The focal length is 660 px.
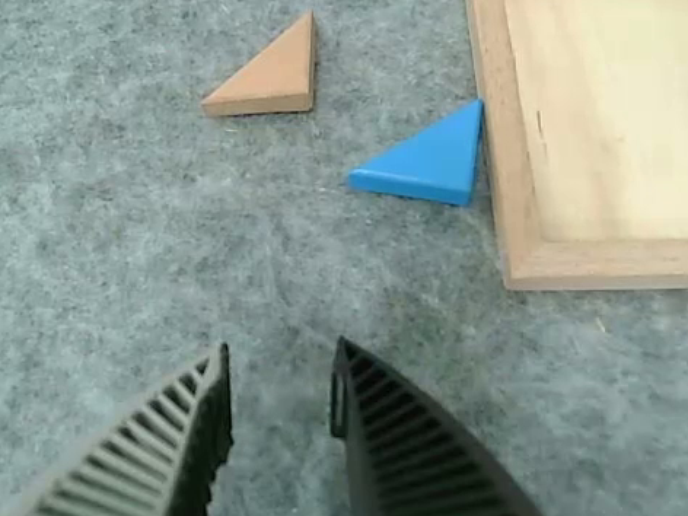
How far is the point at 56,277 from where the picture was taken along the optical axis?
18.6 cm

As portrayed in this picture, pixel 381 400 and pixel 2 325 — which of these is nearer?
pixel 381 400

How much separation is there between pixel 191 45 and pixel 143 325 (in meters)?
0.102

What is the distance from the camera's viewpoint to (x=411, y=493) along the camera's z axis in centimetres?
9.2

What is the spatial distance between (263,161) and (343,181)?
2.6 centimetres

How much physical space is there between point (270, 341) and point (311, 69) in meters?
0.088

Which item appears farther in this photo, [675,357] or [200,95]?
[200,95]

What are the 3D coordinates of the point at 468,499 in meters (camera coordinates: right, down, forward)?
(0.017, 0.033, 0.091)

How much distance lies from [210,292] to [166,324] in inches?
0.58

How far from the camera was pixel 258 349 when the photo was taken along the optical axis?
175 millimetres

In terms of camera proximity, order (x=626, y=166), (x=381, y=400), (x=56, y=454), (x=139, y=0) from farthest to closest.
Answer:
1. (x=139, y=0)
2. (x=626, y=166)
3. (x=56, y=454)
4. (x=381, y=400)

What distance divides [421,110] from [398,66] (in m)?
0.019

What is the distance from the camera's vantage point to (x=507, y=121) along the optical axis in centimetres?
19.5

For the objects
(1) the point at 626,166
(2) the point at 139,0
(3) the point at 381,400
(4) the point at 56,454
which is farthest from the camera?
(2) the point at 139,0

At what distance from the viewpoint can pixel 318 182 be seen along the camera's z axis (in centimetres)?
19.7

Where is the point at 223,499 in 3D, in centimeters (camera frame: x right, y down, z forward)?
(-2.9, 5.8, 15.9)

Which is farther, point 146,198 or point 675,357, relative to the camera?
point 146,198

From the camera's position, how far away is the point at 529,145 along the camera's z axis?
197mm

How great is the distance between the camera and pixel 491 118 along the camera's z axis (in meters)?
0.195

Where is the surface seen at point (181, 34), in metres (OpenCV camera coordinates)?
(-0.056, -0.078, 0.225)

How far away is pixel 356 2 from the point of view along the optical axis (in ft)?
0.752

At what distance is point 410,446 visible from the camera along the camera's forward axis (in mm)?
103

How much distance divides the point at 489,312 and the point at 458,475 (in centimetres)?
8.7
